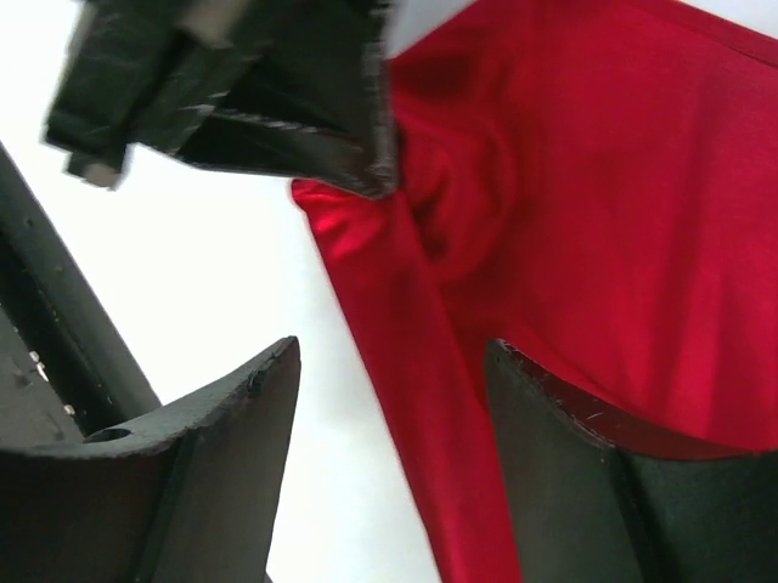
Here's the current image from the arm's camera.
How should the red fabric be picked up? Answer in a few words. Pinch an edge and lift slowly.
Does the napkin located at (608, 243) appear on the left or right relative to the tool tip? Right.
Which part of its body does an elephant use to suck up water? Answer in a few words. Its trunk.
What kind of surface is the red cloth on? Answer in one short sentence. It is on a plain white surface.
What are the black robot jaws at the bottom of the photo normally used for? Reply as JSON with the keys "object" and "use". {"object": "black robot jaws", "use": "gripping and holding things"}
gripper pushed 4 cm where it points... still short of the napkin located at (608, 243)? Yes.
